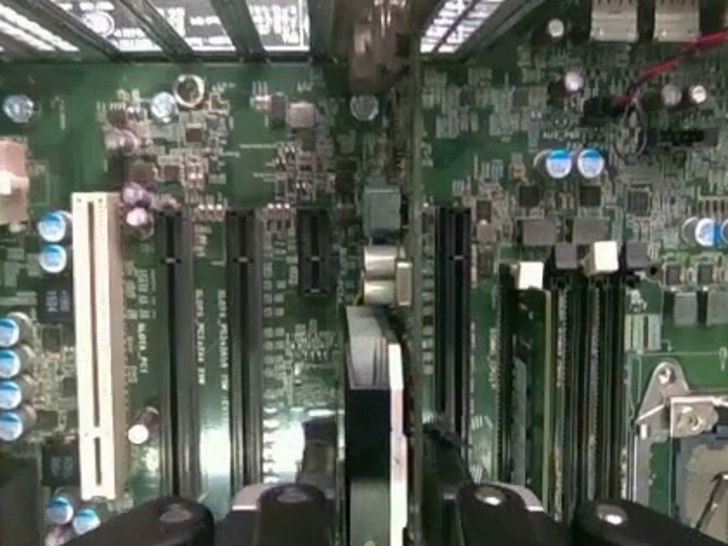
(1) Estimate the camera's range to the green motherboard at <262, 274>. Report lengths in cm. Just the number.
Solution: 20.2
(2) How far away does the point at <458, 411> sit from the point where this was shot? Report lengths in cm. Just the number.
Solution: 20.7
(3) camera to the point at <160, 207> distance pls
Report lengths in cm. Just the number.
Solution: 19.7
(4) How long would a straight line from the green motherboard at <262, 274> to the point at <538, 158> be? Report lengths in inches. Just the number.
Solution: 3.5
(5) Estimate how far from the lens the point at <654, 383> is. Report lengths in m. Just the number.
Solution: 0.214
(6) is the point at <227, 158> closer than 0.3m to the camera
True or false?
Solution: true
